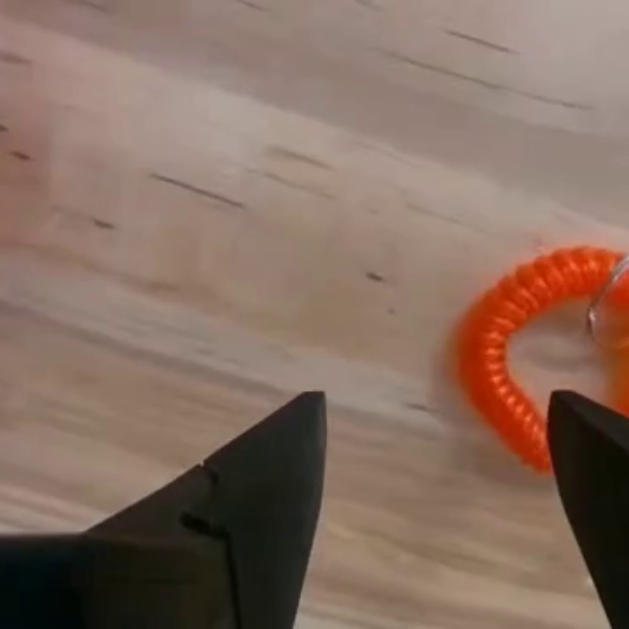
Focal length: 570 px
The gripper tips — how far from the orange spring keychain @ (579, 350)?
About 47 mm from the orange spring keychain @ (579, 350).
